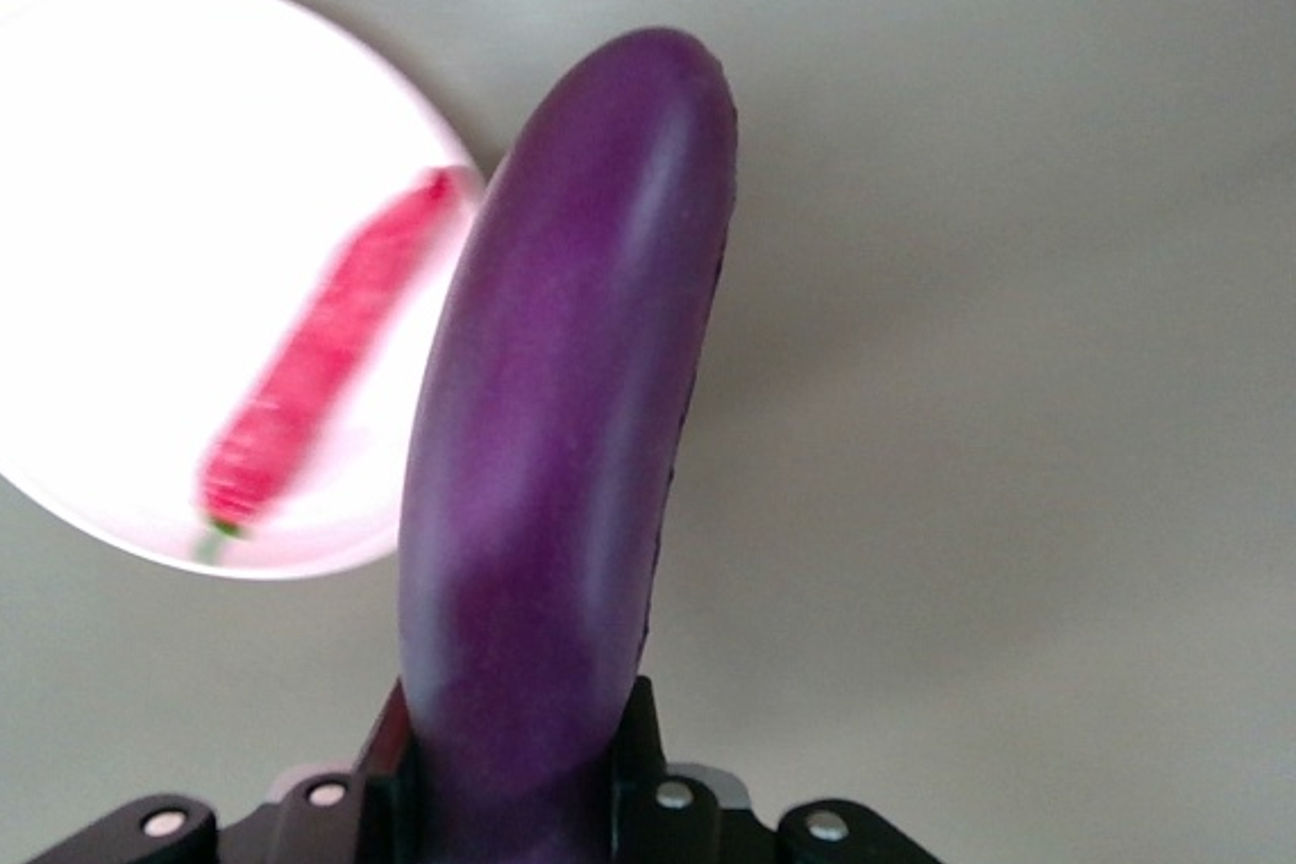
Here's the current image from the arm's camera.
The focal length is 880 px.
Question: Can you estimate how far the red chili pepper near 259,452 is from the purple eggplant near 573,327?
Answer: 22.9 cm

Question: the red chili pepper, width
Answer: 2.4 cm

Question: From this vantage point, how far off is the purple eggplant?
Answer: 10.5 cm

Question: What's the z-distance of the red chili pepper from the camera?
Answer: 30.4 cm

